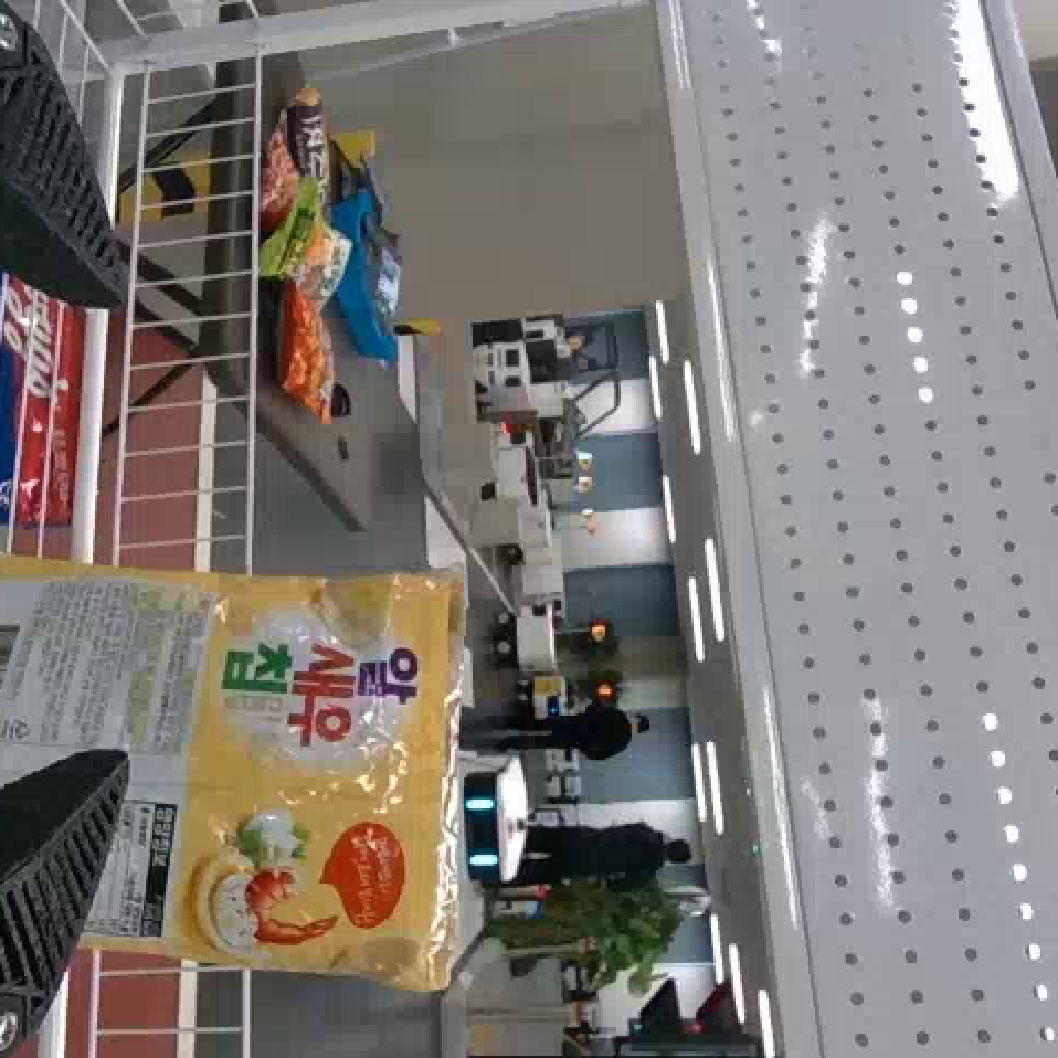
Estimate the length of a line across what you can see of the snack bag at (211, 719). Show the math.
Real span ≈ 16.5 cm
Edge pixels: (201, 958), (218, 574)
Span in the image = √((218 - 201)² + (958 - 574)²) = 384 px
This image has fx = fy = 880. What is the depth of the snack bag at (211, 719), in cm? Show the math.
Distance = focal length × real span / span in the image = 880 × 16.5 / 384 = 37.8 cm
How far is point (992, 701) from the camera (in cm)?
38.9
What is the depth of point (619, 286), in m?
2.428
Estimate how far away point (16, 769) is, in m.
0.356
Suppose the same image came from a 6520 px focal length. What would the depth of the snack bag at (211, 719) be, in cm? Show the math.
Distance = focal length × real span / span in the image = 6520 × 16.5 / 384 = 280.2 cm
